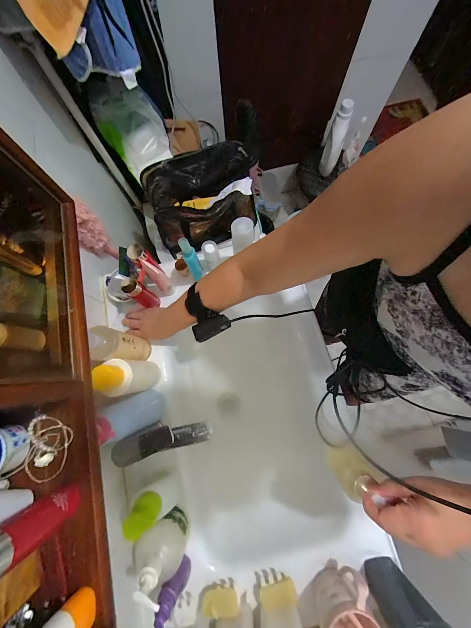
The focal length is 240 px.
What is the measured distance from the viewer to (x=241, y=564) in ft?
1.586

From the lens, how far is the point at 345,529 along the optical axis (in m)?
0.500

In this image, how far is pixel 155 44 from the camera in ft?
2.137

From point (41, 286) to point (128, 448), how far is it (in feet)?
0.921

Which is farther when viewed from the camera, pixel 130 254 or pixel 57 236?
pixel 130 254

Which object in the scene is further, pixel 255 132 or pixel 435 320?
pixel 255 132

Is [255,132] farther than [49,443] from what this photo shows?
Yes

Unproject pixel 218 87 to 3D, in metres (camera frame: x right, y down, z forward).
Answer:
(-0.071, -0.926, 0.974)

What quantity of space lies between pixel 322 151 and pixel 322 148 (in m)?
0.018

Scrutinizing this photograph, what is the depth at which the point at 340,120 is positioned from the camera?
3.340ft

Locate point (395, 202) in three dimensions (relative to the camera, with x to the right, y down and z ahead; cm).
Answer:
(15.4, -10.8, 23.0)

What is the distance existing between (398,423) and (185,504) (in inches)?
40.96

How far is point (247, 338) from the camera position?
635 mm

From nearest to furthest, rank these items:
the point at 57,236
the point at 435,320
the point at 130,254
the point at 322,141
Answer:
the point at 435,320 < the point at 57,236 < the point at 130,254 < the point at 322,141

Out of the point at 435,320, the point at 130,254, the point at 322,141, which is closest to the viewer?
the point at 435,320

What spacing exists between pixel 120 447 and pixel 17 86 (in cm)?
78.8

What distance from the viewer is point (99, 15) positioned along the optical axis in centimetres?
43.0

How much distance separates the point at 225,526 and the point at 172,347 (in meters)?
0.414

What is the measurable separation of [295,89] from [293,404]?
3.178 ft

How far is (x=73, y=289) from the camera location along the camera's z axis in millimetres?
305

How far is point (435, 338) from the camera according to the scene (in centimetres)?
26.2

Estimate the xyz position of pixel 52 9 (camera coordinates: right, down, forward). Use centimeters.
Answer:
(-31.5, -52.3, 41.0)

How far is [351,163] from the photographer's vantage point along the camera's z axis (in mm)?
1132
